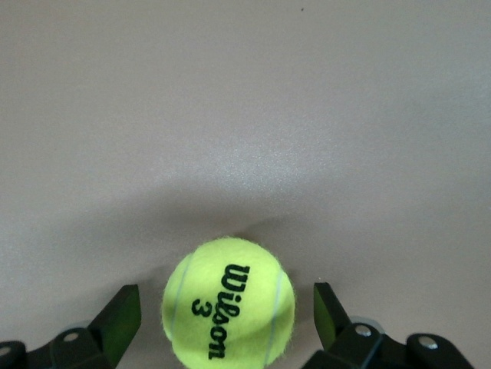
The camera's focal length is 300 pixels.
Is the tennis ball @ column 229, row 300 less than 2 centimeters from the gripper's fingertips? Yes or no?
no
